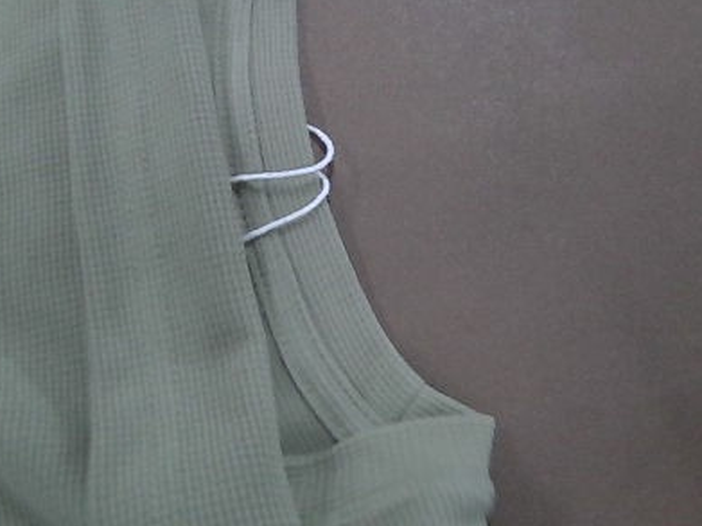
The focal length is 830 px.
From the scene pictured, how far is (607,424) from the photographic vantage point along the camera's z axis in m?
0.208

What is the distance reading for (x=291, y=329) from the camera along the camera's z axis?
0.219m

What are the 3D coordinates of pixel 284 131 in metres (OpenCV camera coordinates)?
(-0.019, -0.038, 0.236)

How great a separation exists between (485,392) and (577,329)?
2.9 cm

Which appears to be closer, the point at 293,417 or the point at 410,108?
the point at 293,417

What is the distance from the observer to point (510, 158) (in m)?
0.232

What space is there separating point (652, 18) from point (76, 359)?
0.190 metres

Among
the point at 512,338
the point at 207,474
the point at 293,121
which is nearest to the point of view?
the point at 207,474

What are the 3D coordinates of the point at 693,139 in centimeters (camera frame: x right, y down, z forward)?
(9.5, -3.4, 23.0)

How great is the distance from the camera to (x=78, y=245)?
231 millimetres

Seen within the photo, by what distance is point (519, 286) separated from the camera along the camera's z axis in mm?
221

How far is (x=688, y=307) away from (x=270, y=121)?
12.4 centimetres

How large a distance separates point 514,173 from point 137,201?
10.5cm

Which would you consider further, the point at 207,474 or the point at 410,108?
the point at 410,108

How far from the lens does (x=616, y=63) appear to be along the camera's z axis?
0.239 metres

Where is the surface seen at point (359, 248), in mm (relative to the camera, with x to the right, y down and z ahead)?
(2, -4, 228)

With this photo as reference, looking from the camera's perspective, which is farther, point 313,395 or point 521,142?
point 521,142

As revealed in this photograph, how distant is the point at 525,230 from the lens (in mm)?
226

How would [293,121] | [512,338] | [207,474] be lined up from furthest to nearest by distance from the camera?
[293,121] > [512,338] > [207,474]

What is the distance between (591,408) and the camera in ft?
0.689

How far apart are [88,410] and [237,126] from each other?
0.286ft

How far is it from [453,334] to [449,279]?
15 millimetres

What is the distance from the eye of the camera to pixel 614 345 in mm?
214
